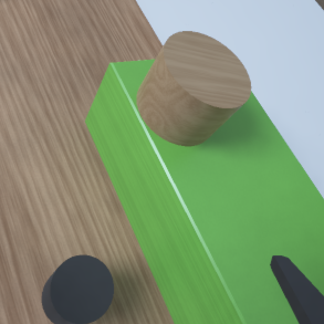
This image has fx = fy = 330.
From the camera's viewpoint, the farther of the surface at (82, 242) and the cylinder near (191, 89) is the surface at (82, 242).
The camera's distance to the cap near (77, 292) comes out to 11.6 cm.
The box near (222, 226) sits 12.6 cm from the camera.
